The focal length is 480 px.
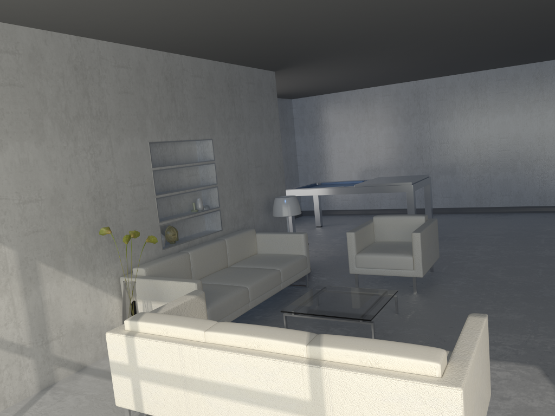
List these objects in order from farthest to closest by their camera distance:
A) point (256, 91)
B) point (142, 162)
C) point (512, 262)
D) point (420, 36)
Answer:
point (256, 91) → point (512, 262) → point (420, 36) → point (142, 162)

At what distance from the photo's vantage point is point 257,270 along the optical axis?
4595 mm

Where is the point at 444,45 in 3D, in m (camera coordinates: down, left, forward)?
(-1.87, -1.91, 5.51)

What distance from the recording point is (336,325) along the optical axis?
158 inches

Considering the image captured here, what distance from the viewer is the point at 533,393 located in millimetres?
2729

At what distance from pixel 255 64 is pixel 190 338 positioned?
3.94 meters

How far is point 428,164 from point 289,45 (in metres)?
5.10

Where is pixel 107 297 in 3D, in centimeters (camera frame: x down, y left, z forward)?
(72, 136, 386)

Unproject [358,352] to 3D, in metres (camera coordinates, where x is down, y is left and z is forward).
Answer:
(0.60, -0.34, 1.99)

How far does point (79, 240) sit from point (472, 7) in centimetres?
364

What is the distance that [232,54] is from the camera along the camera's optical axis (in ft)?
16.1

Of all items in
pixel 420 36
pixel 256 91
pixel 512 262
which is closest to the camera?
pixel 420 36

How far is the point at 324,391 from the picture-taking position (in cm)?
202

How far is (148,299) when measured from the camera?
380 cm

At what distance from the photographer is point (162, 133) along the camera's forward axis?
14.6 feet

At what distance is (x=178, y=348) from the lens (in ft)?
7.90

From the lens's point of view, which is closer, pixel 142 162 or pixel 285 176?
pixel 142 162

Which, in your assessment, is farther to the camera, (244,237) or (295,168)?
(295,168)

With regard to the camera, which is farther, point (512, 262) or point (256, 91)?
point (256, 91)

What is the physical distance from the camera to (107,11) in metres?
3.14

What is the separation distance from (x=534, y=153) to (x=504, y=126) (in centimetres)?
65

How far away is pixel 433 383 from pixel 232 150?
3.99 meters

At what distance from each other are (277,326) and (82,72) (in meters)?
2.58
